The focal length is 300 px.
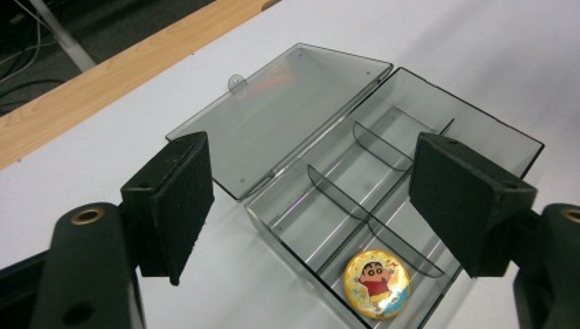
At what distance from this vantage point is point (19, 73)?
1380 mm

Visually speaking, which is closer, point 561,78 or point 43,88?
point 561,78

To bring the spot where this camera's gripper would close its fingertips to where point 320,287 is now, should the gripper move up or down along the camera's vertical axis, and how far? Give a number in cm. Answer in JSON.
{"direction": "down", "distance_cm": 7.3}

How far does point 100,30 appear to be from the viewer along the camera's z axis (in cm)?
152.4

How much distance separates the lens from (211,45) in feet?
1.158

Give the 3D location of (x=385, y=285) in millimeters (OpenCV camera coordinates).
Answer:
(63, 80, 197)

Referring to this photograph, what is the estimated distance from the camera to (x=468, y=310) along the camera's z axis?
0.199 meters

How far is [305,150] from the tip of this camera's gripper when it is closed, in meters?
0.105

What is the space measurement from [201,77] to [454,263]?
29.5 centimetres

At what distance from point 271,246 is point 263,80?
180 mm

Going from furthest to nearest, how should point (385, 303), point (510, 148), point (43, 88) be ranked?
point (43, 88) → point (510, 148) → point (385, 303)

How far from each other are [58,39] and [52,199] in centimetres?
156.7

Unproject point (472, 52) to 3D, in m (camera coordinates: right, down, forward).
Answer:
(0.204, -0.125, 0.330)

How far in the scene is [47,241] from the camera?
0.771ft

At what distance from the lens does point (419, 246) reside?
22.0 cm

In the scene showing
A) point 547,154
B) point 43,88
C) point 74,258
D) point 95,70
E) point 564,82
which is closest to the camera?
point 74,258

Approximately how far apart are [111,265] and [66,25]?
2.033 metres

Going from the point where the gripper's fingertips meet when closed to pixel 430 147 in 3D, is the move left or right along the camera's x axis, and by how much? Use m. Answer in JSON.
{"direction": "right", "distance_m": 0.028}

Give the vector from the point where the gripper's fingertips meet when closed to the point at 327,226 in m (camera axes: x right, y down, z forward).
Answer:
(0.019, 0.046, 0.119)

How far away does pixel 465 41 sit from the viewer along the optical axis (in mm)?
340

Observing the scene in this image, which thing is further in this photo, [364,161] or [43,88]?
[43,88]

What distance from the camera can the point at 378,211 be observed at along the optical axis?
233mm

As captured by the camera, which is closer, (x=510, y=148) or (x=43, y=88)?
(x=510, y=148)

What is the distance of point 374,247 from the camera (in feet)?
0.719

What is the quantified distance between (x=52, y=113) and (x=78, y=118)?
35 millimetres

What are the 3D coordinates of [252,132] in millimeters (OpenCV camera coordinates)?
(-36, -31, 283)

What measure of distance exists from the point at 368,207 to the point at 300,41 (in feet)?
0.722
